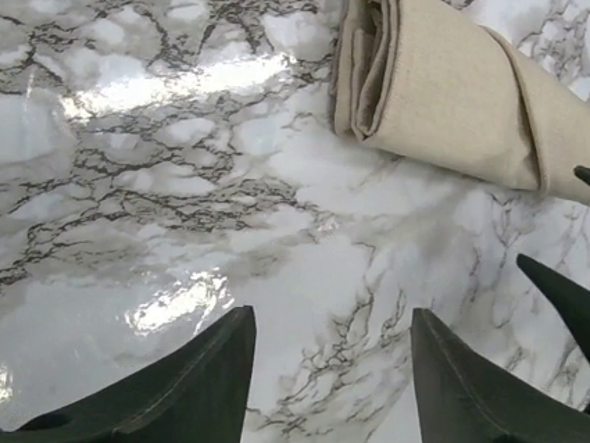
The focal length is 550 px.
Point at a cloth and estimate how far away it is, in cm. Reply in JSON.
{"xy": [429, 86], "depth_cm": 27.0}
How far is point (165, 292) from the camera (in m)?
0.225
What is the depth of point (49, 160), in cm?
19.1
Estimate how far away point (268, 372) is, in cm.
26.5
